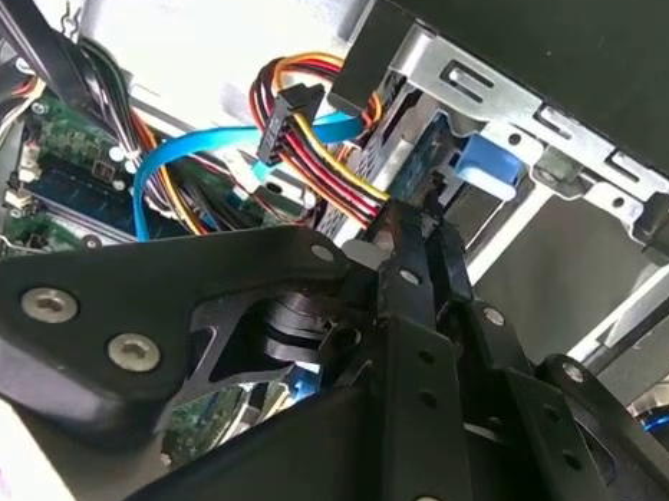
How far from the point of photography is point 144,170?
0.611 feet

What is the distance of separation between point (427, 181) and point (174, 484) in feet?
0.386

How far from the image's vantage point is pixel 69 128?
312mm

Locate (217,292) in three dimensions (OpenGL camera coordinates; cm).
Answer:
(-1.8, -0.7, -9.0)

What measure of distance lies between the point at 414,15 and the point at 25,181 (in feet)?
0.850

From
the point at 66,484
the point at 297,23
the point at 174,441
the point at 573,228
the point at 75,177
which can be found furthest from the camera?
the point at 174,441

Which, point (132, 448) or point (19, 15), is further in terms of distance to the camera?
point (19, 15)

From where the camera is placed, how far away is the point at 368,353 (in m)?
0.093

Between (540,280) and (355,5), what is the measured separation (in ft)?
0.550

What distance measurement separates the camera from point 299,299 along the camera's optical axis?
0.107m

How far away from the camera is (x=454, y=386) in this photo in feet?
0.279

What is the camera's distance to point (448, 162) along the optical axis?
15.5 cm

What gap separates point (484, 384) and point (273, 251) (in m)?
0.046

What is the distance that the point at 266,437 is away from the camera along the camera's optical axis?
72 mm

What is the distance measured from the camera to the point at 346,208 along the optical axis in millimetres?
160

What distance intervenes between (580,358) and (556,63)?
97mm

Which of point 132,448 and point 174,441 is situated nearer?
point 132,448

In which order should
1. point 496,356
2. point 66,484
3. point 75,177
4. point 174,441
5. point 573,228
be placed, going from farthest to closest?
point 174,441 > point 75,177 > point 573,228 > point 496,356 > point 66,484

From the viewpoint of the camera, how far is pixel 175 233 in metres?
0.321

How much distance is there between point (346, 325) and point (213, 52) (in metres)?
0.230

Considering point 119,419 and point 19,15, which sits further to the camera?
point 19,15

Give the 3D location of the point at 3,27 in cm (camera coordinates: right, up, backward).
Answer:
(-9.7, 6.5, -17.6)

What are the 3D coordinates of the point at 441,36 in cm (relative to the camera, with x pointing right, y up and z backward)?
(2.2, 4.4, -11.8)
